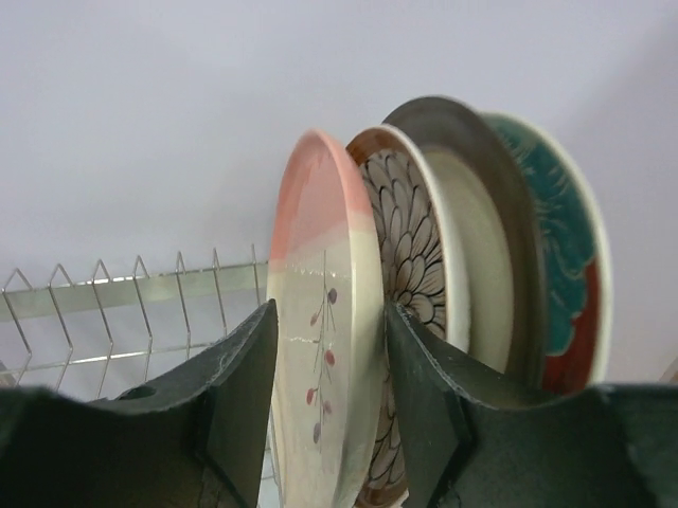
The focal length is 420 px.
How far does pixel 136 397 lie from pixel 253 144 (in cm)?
27.6

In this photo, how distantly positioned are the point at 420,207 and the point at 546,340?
0.10 meters

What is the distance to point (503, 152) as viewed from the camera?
163 mm

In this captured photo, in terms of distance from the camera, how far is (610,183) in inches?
14.71

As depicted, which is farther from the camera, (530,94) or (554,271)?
(530,94)

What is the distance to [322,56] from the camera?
289 mm

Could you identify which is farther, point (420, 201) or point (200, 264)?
point (200, 264)

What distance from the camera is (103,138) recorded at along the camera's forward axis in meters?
0.31

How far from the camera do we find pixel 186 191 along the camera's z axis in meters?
0.34

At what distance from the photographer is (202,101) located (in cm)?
29.9

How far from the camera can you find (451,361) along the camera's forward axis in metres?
0.09

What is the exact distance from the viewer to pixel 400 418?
116 mm

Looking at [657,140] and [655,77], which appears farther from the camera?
[657,140]

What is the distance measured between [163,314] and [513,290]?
0.35 m

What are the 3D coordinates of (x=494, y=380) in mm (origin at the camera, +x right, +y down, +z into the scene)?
(30, 24, 79)

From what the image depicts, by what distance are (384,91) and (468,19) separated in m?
0.07

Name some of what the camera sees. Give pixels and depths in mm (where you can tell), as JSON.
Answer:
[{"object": "silvery metal plate", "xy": [509, 202], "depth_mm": 165}, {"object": "brown petal plate", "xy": [408, 234], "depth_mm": 235}, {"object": "pink-and-cream plate", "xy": [323, 266]}]

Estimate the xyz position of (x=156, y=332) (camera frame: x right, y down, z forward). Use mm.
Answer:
(-188, 81, 430)
